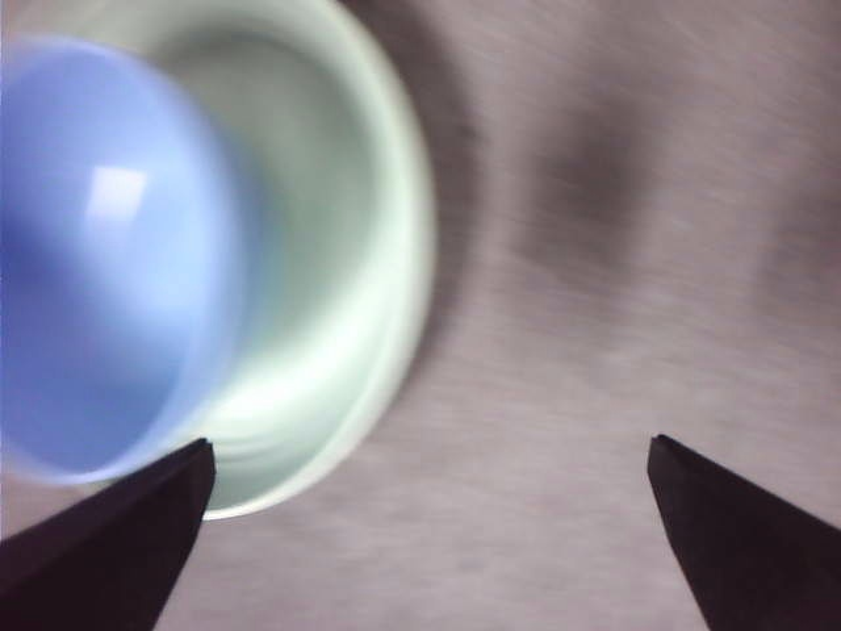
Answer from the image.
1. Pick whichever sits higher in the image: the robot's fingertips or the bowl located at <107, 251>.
The bowl located at <107, 251>
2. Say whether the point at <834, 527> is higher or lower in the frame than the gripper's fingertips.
Lower
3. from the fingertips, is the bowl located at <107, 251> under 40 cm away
Yes
